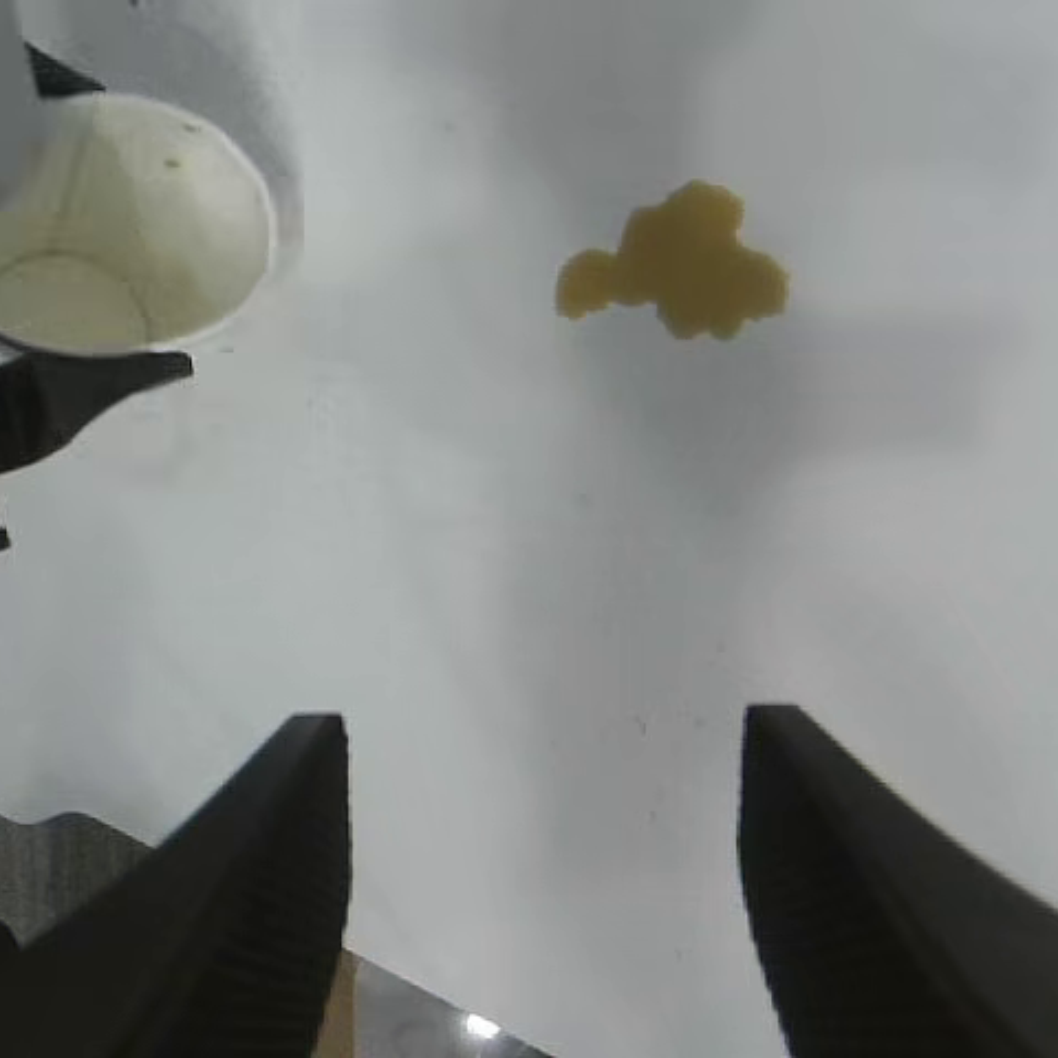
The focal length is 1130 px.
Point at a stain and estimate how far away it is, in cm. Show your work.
Position in the image: (684, 263)
Edges: (633, 214), (694, 336)
Apparent size = √((694 - 633)² + (336 - 214)²) = 136 px
Physical size ≈ 3.7 cm
Depth = focal length × physical size / apparent size = 1130 × 3.7 / 136 = 30.7 cm
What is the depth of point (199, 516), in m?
0.398
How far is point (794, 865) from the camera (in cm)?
10.1
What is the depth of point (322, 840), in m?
0.106
